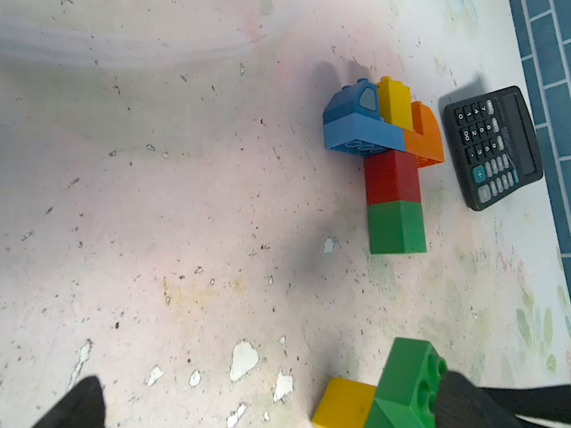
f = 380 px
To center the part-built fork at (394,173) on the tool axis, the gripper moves 9.9 centimetres to the right and 5.8 centimetres down.
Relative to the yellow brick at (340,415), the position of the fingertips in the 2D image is higher.
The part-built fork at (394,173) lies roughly 23.6 centimetres from the fingertips.
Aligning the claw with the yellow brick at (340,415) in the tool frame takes 4.3 centimetres to the right and 14.4 centimetres down.
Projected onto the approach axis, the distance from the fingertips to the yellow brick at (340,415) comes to 8.0 centimetres.
